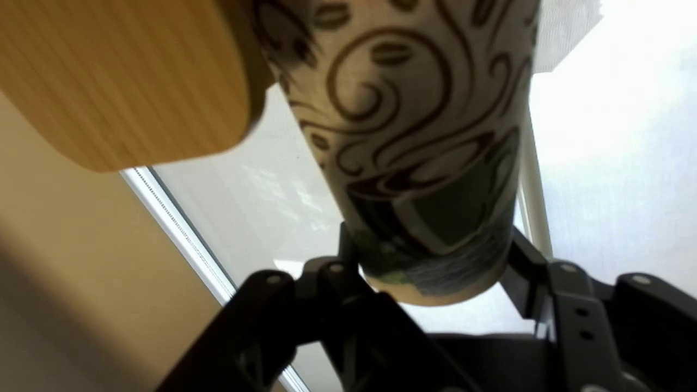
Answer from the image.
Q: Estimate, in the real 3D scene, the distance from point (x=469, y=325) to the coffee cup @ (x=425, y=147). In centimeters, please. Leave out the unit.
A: 112.8
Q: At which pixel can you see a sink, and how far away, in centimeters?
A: No sink in view.
